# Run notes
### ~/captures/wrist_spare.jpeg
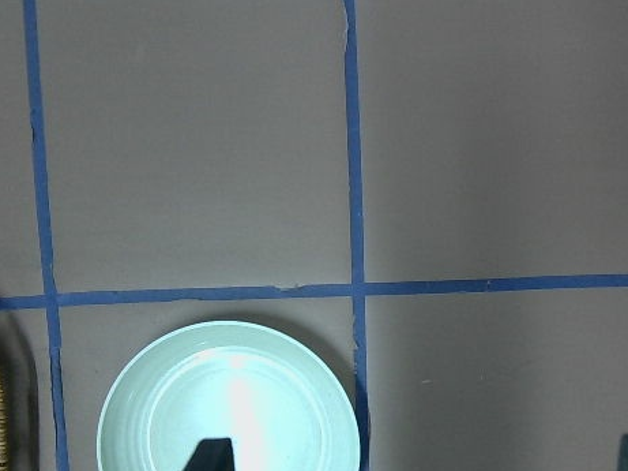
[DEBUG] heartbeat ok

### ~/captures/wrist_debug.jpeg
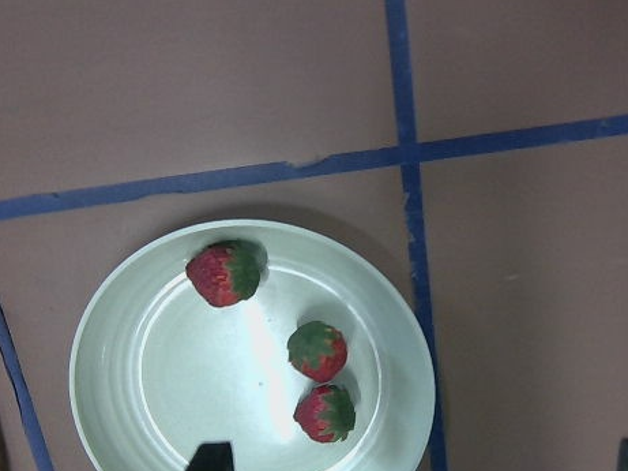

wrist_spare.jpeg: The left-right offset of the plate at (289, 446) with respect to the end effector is 8.7 centimeters to the left.
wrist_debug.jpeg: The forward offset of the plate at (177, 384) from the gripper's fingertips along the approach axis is 19.3 centimeters.
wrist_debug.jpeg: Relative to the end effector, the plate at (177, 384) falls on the left.
